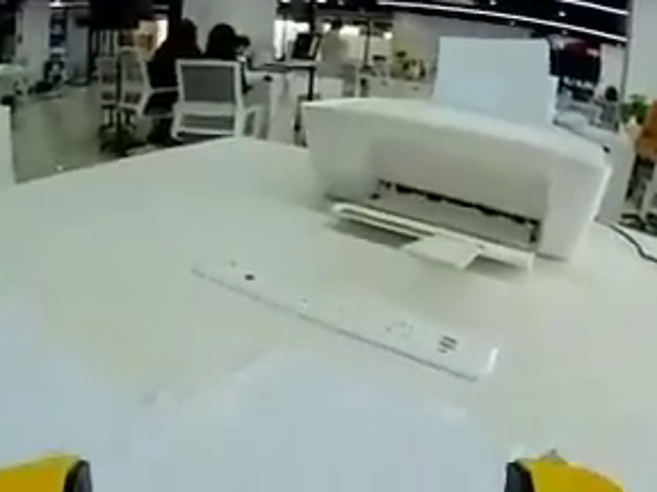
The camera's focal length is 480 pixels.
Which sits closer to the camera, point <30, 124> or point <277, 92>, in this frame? point <277, 92>
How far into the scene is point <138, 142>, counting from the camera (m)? 4.02
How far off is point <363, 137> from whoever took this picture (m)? 0.66
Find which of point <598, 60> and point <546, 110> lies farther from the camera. point <598, 60>
